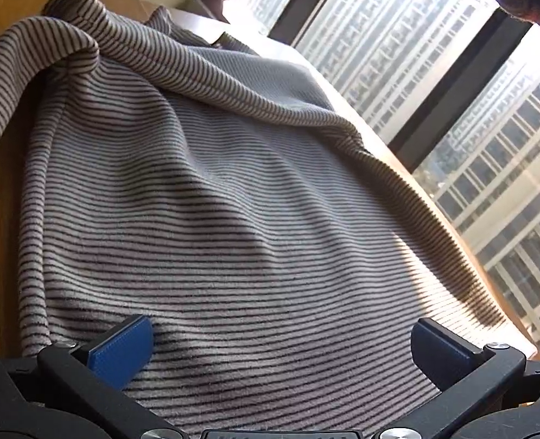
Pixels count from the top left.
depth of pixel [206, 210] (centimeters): 21.9
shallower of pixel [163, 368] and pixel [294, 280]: pixel [163, 368]
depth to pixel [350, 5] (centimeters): 122.5
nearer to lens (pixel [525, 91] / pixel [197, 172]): pixel [197, 172]
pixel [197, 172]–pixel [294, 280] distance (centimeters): 8.3
